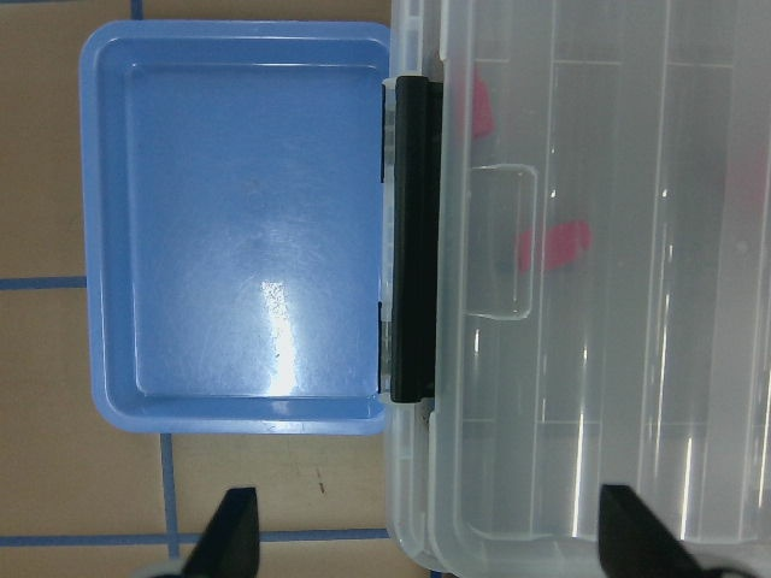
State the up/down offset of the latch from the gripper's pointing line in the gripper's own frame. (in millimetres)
69 mm up
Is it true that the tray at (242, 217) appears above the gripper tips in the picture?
yes
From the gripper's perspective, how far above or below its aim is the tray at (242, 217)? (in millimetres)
87 mm up
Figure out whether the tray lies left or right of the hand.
left
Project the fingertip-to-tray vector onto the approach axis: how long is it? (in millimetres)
328 mm
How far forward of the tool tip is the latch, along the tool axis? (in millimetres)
155 mm
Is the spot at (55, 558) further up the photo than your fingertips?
no
